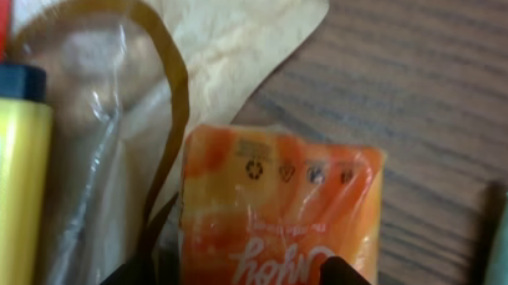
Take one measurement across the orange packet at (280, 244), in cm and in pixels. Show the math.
True size ≈ 4.8 cm
Opposite edges: (183, 238), (378, 250)
Size in the image = √((378 - 183)² + (250 - 238)²) = 195 px
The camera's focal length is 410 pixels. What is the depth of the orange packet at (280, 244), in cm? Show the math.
Depth = focal length · true size / size in the image = 410 · 4.8 / 195 = 10.1 cm
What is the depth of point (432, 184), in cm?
12.9
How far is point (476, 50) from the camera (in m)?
0.134
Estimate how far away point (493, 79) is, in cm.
13.3
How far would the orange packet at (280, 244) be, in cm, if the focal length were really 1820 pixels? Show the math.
Depth = focal length · true size / size in the image = 1820 · 4.8 / 195 = 44.8 cm
